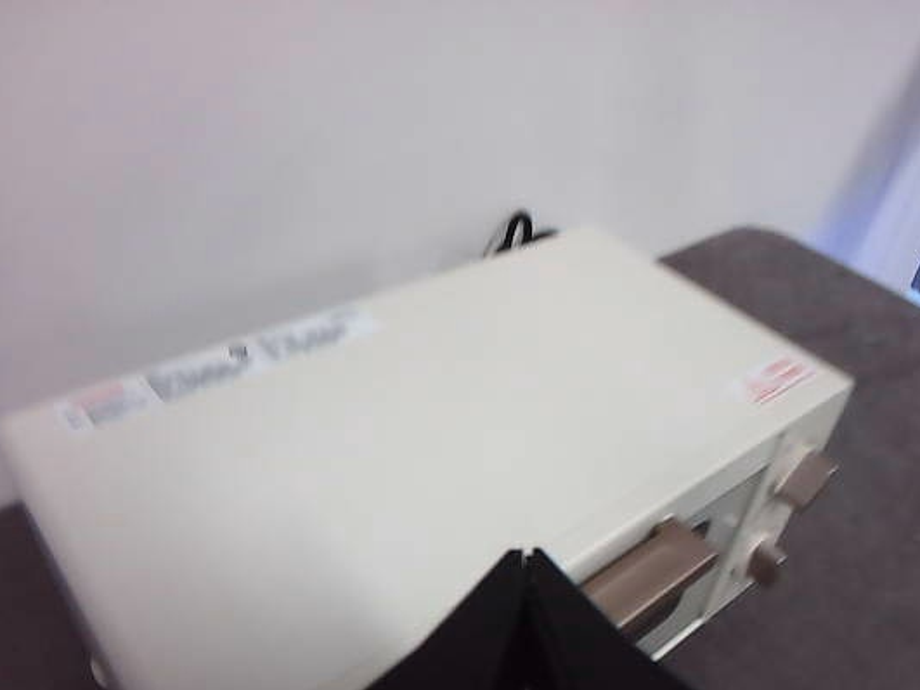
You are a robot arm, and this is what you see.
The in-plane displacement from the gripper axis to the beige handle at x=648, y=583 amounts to 5.0 cm right and 10.7 cm down.
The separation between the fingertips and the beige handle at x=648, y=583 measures 21.1 cm.
